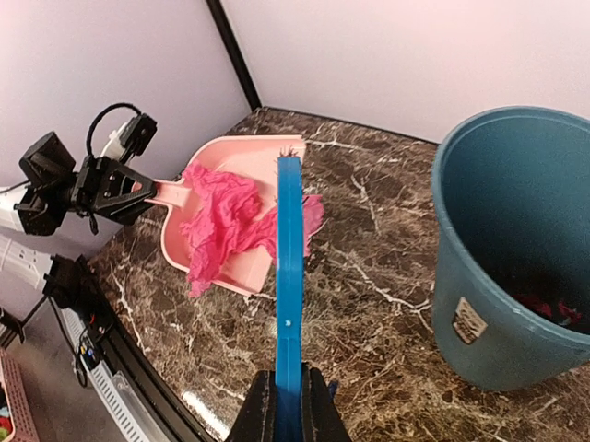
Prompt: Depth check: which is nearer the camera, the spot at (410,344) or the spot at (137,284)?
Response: The spot at (410,344)

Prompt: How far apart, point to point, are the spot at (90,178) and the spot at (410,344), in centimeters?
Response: Approx. 46.9 cm

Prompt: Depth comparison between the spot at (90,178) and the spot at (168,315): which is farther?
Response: The spot at (168,315)

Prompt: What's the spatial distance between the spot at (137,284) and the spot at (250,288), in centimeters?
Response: Approx. 47.0 cm

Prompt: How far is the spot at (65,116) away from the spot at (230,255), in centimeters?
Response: Approx. 64.5 cm

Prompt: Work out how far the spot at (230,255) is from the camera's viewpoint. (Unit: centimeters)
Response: Approx. 26.5 cm

